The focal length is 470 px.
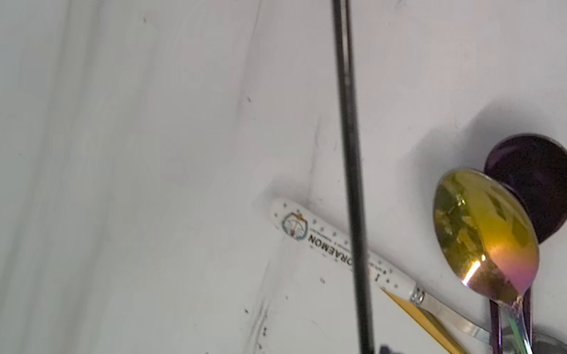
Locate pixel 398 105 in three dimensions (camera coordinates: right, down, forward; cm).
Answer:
(5.8, -3.3, 22.6)

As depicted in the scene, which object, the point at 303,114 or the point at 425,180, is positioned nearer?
the point at 425,180

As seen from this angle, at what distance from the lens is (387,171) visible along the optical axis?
0.768 feet

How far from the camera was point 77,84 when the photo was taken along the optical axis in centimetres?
30.8

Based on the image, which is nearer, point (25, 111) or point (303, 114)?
point (303, 114)

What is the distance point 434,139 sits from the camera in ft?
0.72

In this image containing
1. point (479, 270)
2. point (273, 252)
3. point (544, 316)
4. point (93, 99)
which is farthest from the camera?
point (93, 99)

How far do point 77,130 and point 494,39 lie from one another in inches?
9.79

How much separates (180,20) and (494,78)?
0.564 feet

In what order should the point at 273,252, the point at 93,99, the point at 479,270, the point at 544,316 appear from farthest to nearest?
the point at 93,99 > the point at 273,252 > the point at 544,316 > the point at 479,270

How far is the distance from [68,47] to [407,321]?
0.25m

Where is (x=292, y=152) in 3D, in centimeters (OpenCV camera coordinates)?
(0.7, -1.3, 25.5)

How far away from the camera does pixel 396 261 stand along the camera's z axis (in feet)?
0.79

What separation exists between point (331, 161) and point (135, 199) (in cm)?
12.7

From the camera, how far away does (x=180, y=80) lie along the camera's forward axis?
27.6 cm

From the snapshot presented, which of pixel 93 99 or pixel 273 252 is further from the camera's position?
pixel 93 99

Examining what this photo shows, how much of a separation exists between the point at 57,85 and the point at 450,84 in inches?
9.42

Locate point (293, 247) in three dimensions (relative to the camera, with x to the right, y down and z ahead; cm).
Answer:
(0.8, 3.4, 26.4)

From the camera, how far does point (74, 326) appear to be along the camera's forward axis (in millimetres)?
341

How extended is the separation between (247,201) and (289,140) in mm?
41

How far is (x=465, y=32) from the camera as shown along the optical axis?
0.20 m

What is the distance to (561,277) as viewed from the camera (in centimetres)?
20.8

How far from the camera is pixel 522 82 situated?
0.652 ft
